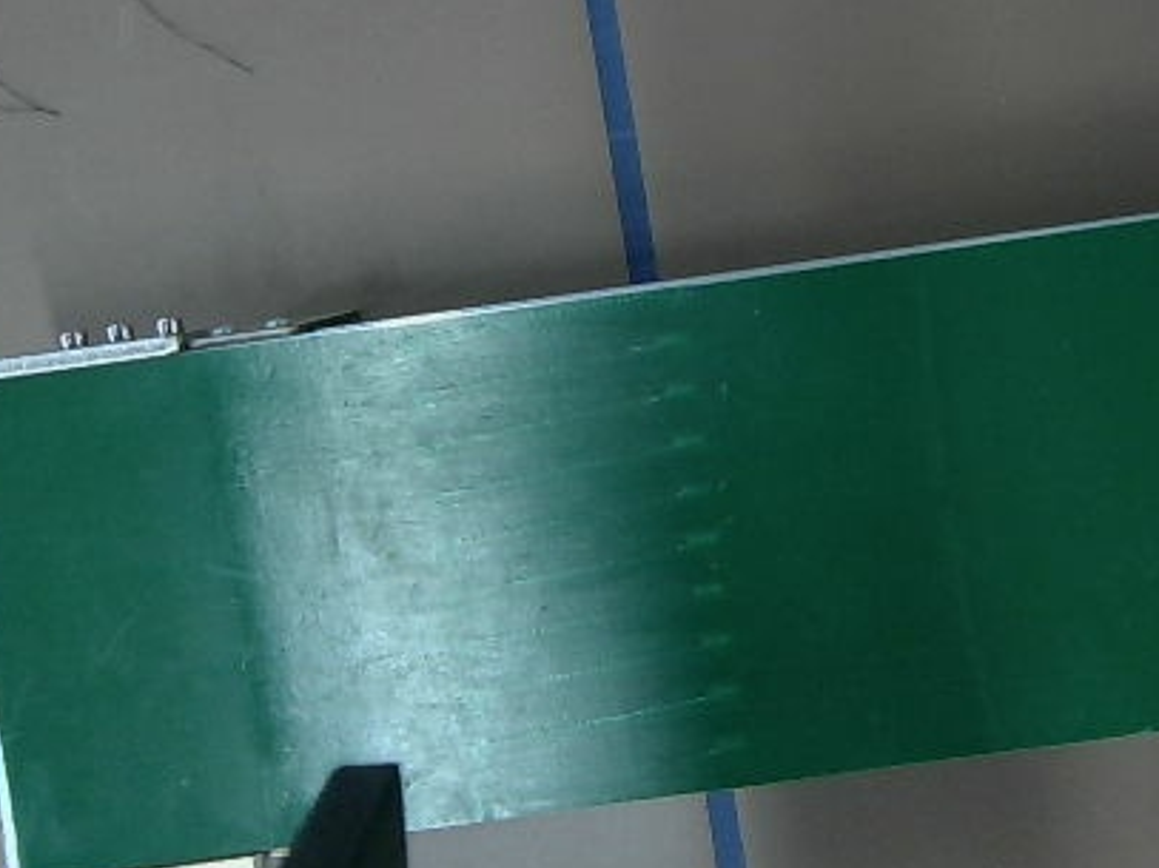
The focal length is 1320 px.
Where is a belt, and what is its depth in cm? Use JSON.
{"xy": [773, 570], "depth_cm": 39.0}
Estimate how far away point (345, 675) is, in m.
0.39
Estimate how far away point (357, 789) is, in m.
0.14
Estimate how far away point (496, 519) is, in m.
0.39
